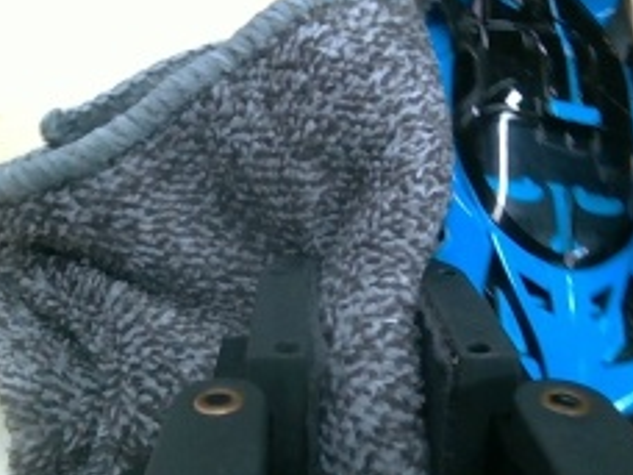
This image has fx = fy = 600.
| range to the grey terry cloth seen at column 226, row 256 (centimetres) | 10 |
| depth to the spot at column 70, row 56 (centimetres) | 16 |
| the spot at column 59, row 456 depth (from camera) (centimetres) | 9 |
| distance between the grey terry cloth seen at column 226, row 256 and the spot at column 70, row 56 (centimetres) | 10 |
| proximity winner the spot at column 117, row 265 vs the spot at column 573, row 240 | spot at column 117, row 265 |
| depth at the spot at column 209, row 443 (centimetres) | 6 |
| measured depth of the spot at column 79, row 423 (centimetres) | 9 |
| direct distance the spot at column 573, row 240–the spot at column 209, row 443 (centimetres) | 10 |
